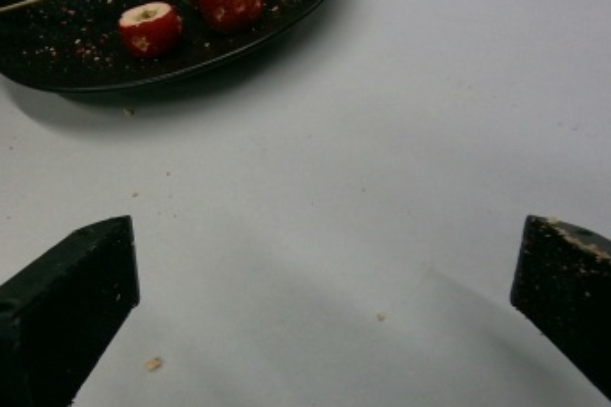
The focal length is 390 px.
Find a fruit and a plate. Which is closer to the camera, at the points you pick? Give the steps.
Fruit: at (149, 22), depth ~ 17.7 cm
Plate: at (54, 49), depth ~ 20.6 cm
Comparison: 17.7 < 20.6
Answer: fruit
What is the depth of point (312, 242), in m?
0.132
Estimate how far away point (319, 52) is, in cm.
19.3
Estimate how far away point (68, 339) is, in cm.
6.5
